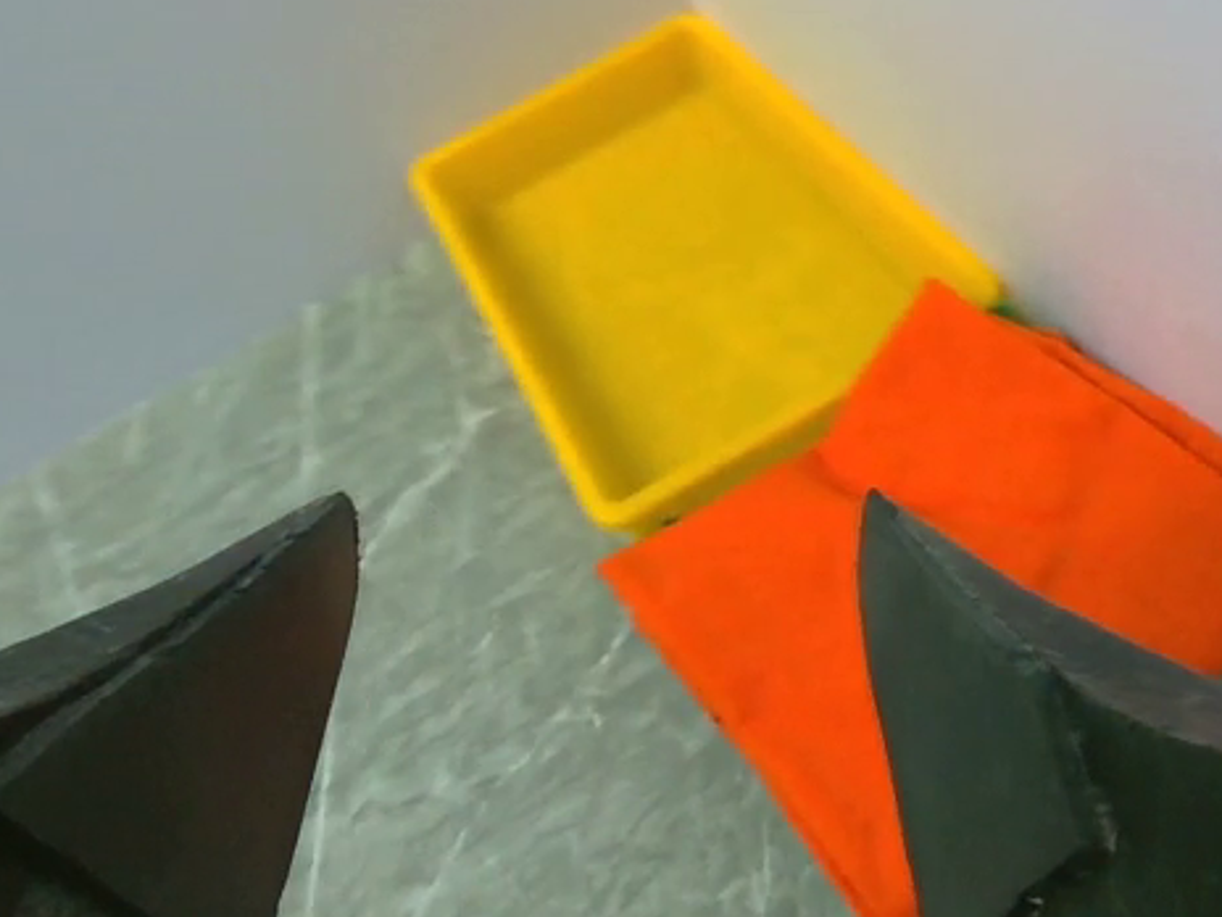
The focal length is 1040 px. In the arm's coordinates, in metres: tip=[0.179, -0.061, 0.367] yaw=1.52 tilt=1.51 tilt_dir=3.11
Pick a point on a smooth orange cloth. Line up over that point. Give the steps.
Smooth orange cloth: at (1054, 467)
Where the gripper would land: (878, 911)
Offset right in the image ≈ 0.100 m
Offset up in the image ≈ 0.175 m
Image right, in the arm's axes = (cos(yaw), sin(yaw)) = (cos(1.52), sin(1.52)) = (0.051, 0.999)
Image up, in the arm's axes = (-sin(yaw), cos(yaw)) = (-0.999, 0.051)
Move = offset right × image right + offset up × image up = 0.100 × (0.051, 0.999) + 0.175 × (-0.999, 0.051) = (-0.170, 0.109) m
New position = tip + move = (0.179, -0.061) + (-0.170, 0.109) = (0.009, 0.048) m
Length of the move = √((-0.170)² + 0.109²) = 0.202 m
Already lined up (within 0.02 m)? 0.202 ≥ 0.02, so no
